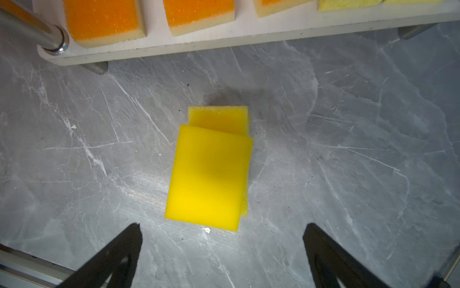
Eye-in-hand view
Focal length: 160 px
The yellow foam sponge seen at (x=213, y=154): how wide?

~7.3 centimetres

what is distance of the yellow foam sponge seen at (x=213, y=154) to the camera

~15.7 centimetres

